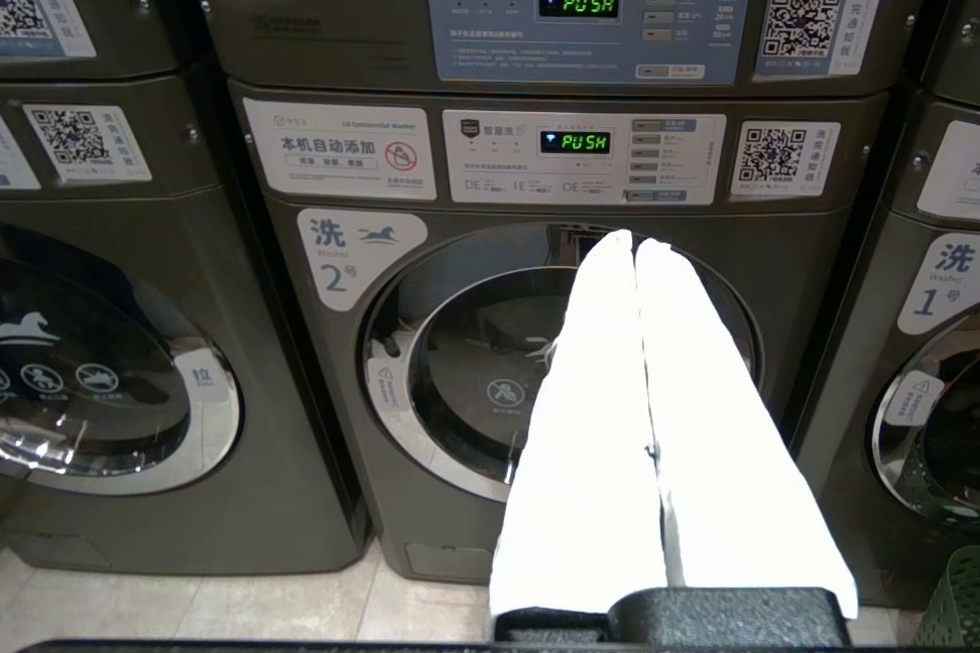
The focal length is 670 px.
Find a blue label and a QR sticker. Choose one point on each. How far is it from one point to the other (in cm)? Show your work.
Blue label: at (538, 22), depth ≈ 59.2 cm
QR sticker: at (803, 5), depth ≈ 59.1 cm
Difference in the image plane ≈ 23.7 cm
Depth difference = 59.2 - 59.1 = 0.1 cm
Distance = √(difference in the image plane² + depth difference²) = √(23.7² + 0.1²) = 23.7 cm
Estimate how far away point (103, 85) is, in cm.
65.5
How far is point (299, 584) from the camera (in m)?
1.27
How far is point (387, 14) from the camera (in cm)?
59.3
